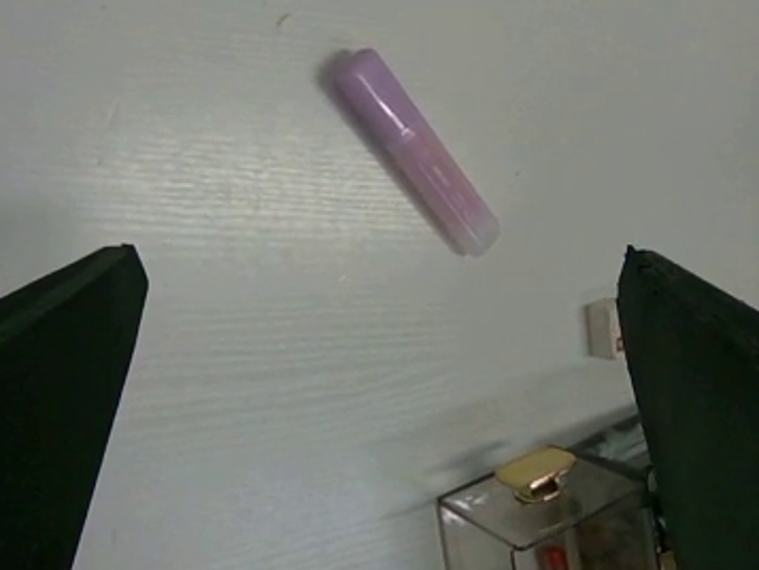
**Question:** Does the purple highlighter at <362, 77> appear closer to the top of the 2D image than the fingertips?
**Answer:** Yes.

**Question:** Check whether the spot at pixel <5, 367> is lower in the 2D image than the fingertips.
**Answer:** Yes.

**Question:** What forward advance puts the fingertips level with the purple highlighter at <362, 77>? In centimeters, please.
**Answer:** About 18.8 cm.

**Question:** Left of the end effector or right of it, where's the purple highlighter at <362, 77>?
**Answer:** I'm going with left.

